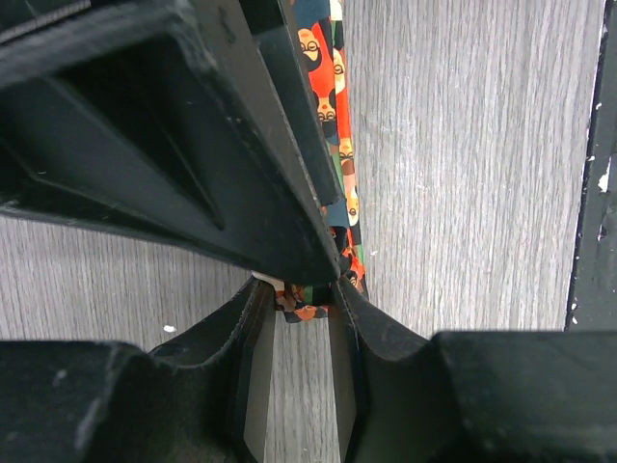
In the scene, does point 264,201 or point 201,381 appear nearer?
point 201,381

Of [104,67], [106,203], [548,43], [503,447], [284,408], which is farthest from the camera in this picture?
[284,408]

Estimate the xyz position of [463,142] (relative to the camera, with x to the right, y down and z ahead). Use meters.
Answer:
(0.068, -0.040, 0.166)

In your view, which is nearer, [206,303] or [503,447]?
[503,447]

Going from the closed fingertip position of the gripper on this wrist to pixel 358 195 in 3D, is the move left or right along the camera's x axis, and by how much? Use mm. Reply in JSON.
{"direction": "right", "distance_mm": 25}

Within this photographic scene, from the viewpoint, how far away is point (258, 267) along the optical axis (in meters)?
0.096

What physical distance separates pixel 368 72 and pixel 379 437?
14.4 centimetres

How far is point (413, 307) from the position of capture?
179 millimetres

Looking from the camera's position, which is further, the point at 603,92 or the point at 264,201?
the point at 603,92

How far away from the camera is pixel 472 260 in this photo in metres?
0.175

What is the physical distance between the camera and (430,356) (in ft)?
0.125

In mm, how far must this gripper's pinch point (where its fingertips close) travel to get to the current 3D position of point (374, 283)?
44

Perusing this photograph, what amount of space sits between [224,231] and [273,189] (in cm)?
1.9

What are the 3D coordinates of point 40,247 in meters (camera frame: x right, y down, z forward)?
(-0.125, 0.006, 0.174)

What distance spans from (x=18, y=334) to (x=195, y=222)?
0.533 feet

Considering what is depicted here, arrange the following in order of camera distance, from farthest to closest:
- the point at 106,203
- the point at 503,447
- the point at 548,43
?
1. the point at 548,43
2. the point at 106,203
3. the point at 503,447

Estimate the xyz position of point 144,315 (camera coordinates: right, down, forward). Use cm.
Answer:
(-7.9, 3.9, 18.0)

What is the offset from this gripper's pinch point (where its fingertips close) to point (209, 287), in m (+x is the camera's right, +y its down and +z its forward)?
(-0.043, 0.007, 0.028)

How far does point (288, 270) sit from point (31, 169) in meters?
0.057

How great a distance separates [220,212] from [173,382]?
41 mm

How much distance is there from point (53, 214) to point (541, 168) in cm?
18.3

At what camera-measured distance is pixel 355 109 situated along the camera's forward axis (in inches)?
6.46

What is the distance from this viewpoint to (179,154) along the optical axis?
6.5cm

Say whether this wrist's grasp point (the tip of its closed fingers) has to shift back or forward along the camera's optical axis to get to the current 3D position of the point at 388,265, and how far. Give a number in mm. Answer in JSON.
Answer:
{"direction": "forward", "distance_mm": 26}

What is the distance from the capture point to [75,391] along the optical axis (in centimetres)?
3.1

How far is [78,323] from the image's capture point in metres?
0.180

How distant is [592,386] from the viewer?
1.25 inches
